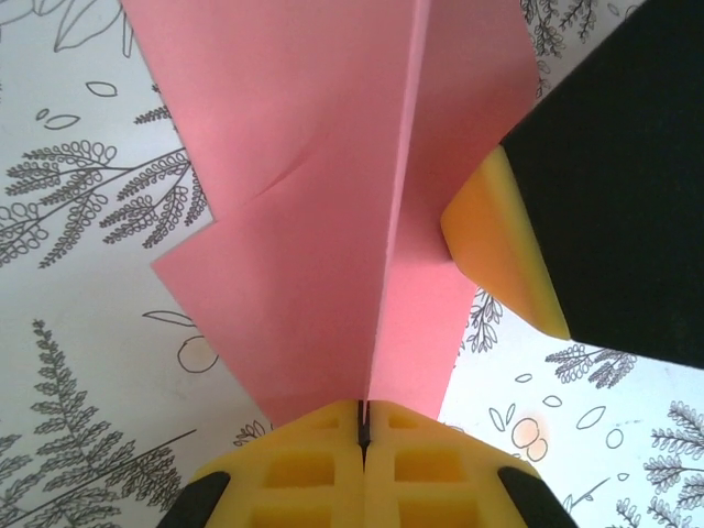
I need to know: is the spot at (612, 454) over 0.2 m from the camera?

No

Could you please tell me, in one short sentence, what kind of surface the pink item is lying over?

The pink item is over a white surface printed with dark line drawings of leaves and plants.

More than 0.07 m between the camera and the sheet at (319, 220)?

Yes

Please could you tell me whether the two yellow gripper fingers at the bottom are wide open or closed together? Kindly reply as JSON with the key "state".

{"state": "closed together"}

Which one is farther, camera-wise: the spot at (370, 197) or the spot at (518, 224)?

The spot at (370, 197)

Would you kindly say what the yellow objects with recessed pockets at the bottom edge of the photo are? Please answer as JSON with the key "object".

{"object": "gripper fingers"}

